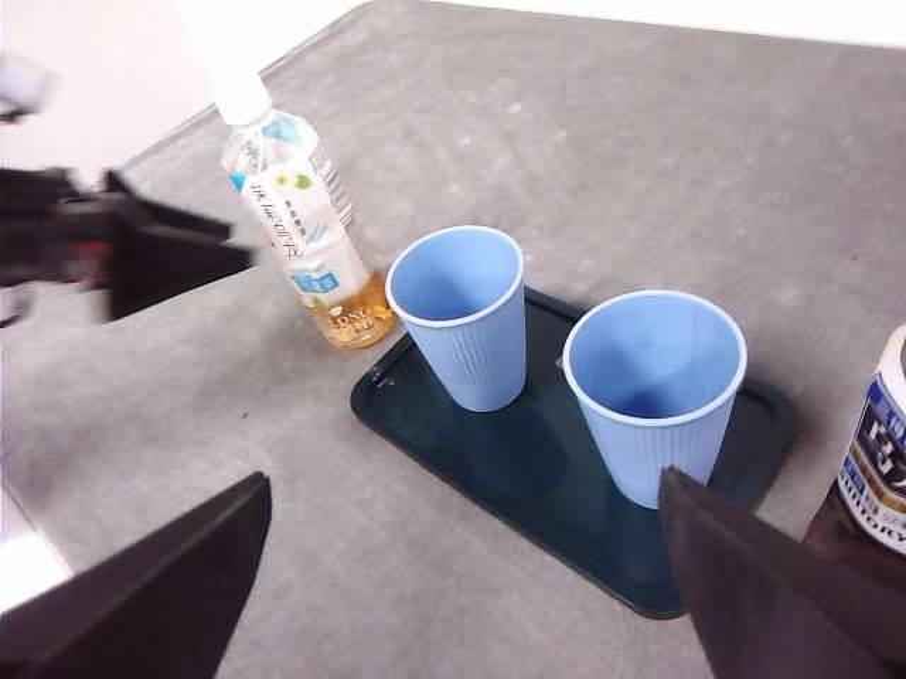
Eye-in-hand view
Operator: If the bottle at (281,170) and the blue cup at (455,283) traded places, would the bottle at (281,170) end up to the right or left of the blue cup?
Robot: Right
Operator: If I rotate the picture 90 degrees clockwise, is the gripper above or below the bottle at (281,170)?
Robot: Below
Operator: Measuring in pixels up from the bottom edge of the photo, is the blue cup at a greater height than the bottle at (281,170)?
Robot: No
